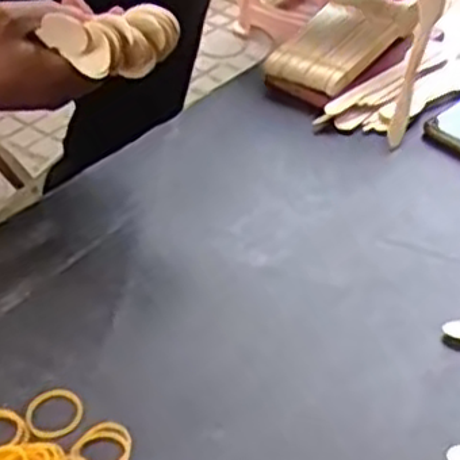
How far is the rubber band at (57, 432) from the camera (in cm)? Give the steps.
Edge pixels: (24, 414), (83, 414)
Actual size ≈ 3.1 cm
Size in the image = 83 − 24 = 59 px
Focal length ≈ 850 px
Depth = focal length × actual size ÷ size in the image = 850 × 3.1 ÷ 59 = 44.7 cm
